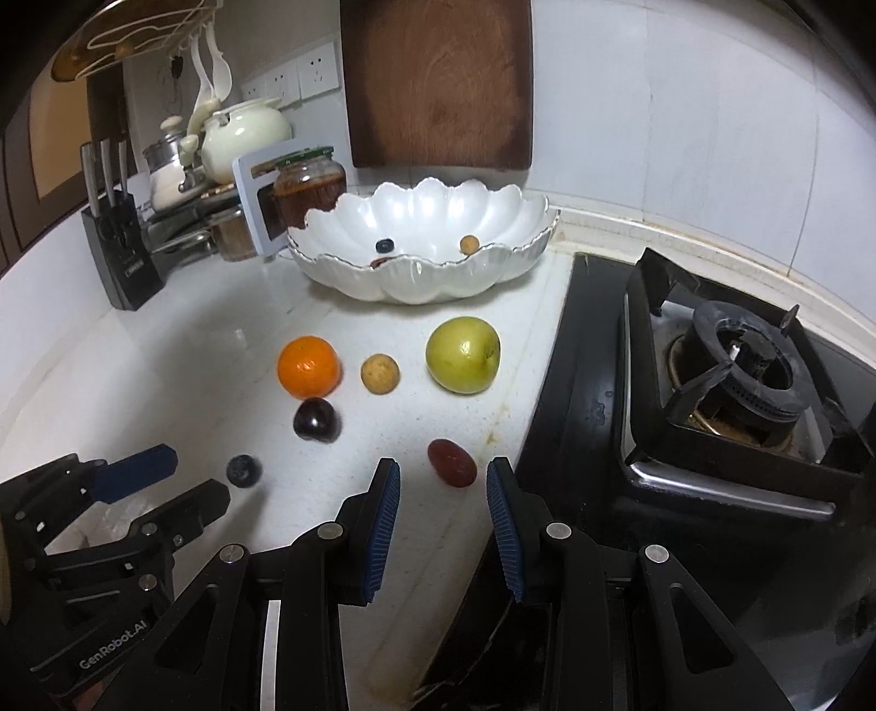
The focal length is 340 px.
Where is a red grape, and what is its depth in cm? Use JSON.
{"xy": [450, 461], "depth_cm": 17.3}
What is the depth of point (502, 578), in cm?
13.1
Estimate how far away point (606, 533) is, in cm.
14.2
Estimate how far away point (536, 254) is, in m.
0.266
